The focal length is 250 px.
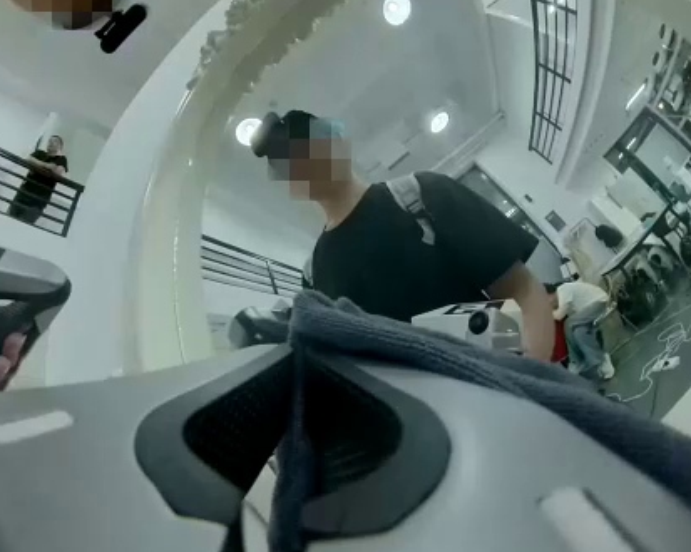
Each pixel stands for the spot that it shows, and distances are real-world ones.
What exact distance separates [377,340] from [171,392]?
0.078 meters

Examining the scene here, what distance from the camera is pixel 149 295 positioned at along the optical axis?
0.587 feet

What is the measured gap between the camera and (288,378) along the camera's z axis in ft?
0.348

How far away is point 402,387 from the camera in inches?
3.29

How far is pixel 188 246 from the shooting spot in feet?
0.737

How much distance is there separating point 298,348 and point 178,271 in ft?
0.552

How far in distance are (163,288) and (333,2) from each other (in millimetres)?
403

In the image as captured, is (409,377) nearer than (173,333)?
Yes

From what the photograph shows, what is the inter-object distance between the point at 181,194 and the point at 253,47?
0.762 feet

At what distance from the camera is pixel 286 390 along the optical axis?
0.106 metres

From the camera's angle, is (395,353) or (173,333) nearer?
(395,353)

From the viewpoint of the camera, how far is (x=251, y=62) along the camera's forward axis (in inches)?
10.03

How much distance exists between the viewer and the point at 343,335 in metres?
0.110

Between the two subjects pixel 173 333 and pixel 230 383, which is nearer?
pixel 230 383

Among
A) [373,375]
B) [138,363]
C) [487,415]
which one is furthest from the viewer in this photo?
[138,363]

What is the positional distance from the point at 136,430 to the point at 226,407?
0.094 ft

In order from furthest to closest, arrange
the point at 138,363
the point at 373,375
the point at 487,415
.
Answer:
the point at 138,363
the point at 373,375
the point at 487,415

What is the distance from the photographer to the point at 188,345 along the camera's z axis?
184 mm

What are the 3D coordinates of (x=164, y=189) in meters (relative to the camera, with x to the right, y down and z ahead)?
(-0.192, -0.086, 0.216)

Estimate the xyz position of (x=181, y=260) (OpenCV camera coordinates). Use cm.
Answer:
(-15.6, -1.0, 21.3)

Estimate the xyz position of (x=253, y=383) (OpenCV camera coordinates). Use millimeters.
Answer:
(-30, 38, 83)

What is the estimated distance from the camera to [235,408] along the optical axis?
74 millimetres
